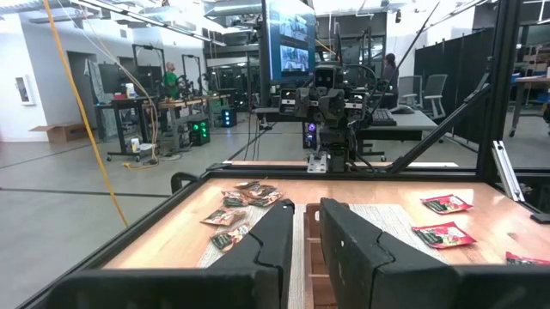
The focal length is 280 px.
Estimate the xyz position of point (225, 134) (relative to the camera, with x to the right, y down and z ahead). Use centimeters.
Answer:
(-107.3, -47.2, 579.2)

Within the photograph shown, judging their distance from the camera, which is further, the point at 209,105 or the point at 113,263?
the point at 209,105

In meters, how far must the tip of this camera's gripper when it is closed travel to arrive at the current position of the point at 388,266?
0.054

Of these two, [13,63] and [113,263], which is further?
[13,63]

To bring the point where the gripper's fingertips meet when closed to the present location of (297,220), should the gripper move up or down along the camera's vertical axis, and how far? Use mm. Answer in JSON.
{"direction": "down", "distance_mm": 104}

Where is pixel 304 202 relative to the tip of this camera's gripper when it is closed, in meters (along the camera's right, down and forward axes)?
(0.051, 0.081, 0.510)

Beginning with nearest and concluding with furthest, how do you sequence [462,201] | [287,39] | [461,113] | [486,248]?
[486,248], [462,201], [461,113], [287,39]

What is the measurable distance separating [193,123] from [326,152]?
4784 millimetres

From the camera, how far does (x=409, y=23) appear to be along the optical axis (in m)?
4.753

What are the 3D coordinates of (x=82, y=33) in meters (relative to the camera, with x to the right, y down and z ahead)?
(-3.647, -2.304, 5.144)

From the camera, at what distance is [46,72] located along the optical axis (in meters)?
5.390

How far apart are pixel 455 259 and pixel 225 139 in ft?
17.139

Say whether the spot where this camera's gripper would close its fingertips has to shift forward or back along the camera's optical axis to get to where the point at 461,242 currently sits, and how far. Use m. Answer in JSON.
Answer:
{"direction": "forward", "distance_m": 0.322}

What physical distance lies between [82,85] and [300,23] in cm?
538.5

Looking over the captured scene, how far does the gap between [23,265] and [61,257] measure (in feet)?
0.737

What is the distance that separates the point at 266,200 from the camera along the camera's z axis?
2.048 feet

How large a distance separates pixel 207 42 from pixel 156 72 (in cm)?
134.1

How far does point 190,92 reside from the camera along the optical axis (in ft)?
17.634

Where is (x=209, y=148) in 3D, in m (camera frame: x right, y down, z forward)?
(-1.224, -0.162, 5.018)

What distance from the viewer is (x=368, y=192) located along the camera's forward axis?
657 millimetres

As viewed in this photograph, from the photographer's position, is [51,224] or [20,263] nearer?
[20,263]

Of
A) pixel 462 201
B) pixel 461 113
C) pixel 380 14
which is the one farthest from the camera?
pixel 380 14

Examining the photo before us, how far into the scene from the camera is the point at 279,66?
130.9 cm

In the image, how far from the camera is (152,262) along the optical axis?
1.395 ft

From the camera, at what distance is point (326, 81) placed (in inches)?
23.53

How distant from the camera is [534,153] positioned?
3.388 meters

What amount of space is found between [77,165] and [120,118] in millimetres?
1023
